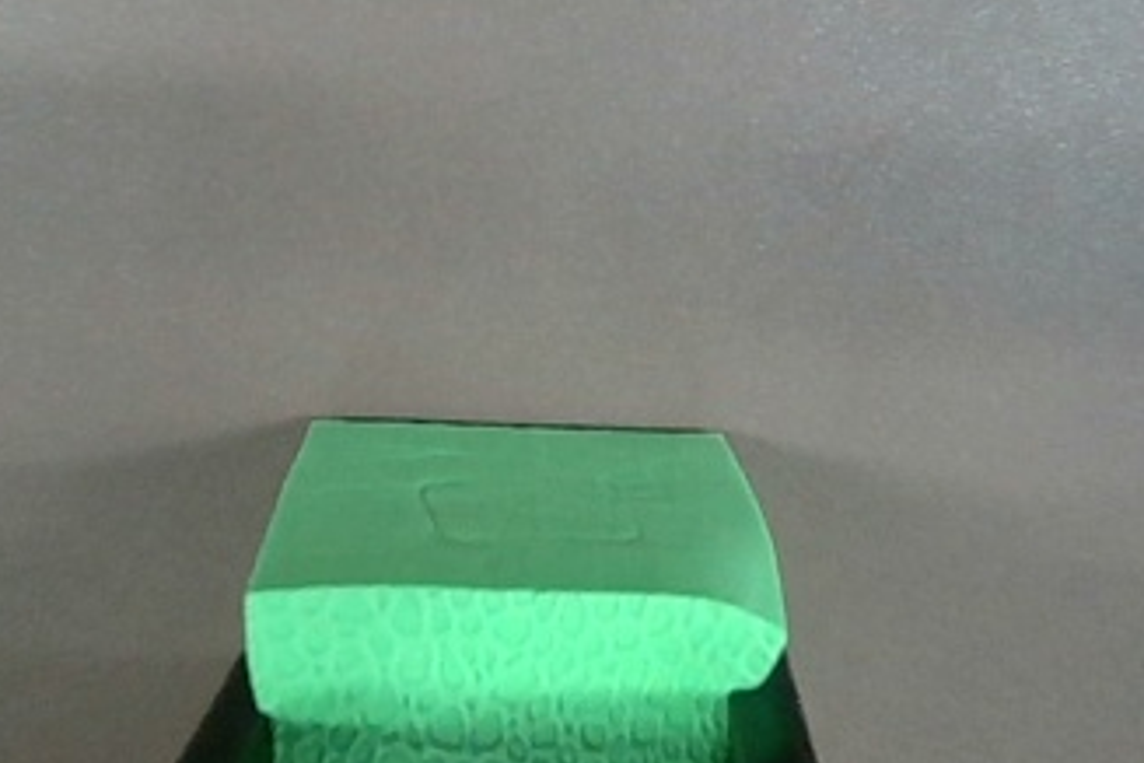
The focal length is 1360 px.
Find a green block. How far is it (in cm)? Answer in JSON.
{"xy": [509, 624], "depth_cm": 13.6}
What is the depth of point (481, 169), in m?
0.199
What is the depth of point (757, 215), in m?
0.203
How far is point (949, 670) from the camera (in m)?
0.211
